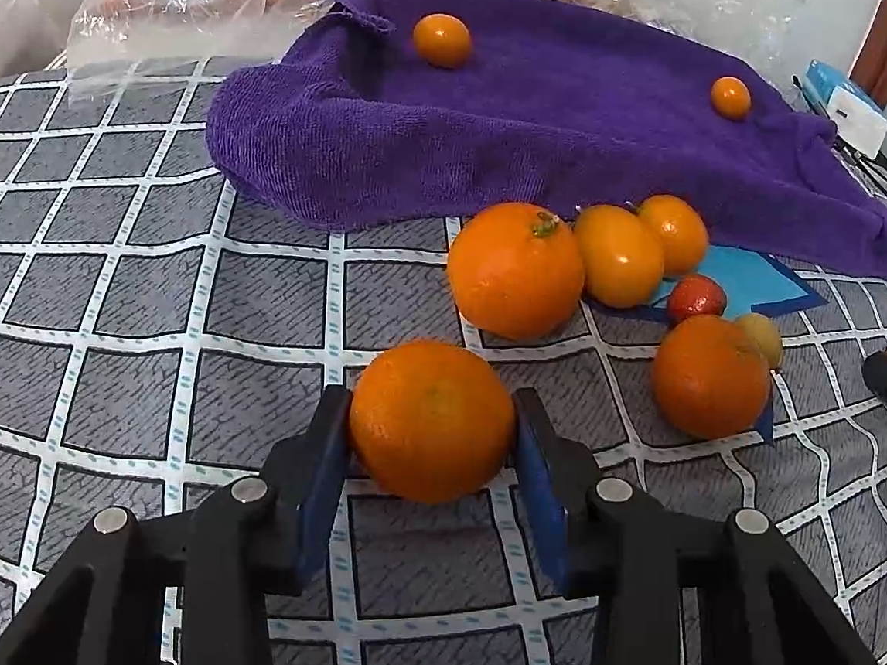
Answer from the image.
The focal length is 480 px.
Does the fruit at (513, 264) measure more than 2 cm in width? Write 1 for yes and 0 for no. 1
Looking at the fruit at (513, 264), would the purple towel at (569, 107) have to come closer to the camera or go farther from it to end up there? Closer.
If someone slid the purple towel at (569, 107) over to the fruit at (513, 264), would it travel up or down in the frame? Down.
